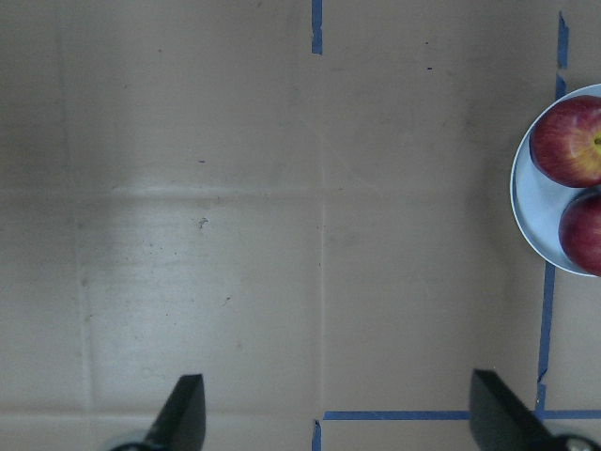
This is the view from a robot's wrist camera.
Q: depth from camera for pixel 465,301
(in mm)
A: 445 mm
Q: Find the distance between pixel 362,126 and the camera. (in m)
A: 0.423 m
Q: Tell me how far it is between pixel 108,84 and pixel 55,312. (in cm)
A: 24.0 cm
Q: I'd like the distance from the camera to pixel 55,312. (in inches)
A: 17.9 in
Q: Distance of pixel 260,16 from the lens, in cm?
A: 41.1 cm
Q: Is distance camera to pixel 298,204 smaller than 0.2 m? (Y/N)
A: N
